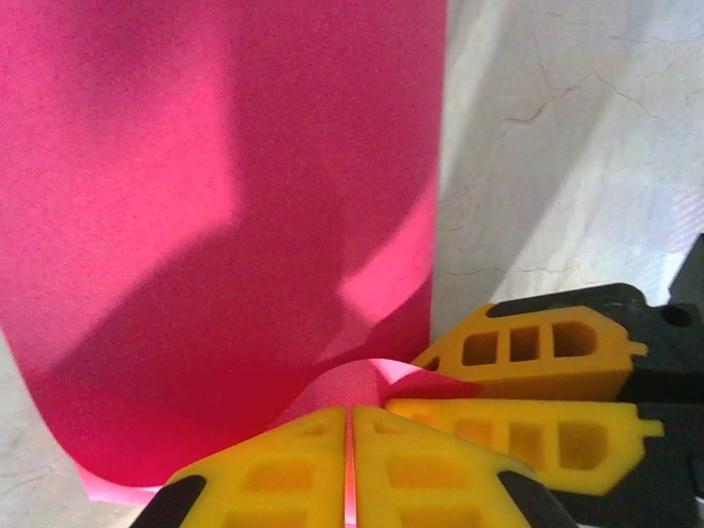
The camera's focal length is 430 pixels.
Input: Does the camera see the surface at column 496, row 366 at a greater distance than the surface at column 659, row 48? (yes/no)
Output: no
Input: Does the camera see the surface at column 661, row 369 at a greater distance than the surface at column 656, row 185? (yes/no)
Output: no
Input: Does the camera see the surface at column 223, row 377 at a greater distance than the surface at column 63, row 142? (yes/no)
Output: yes
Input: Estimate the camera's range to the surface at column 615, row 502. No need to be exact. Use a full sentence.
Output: In camera coordinates, the surface at column 615, row 502 has a depth of 3 inches.
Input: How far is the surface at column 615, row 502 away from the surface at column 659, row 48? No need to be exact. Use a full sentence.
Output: From the surface at column 615, row 502 to the surface at column 659, row 48 it is 9 inches.
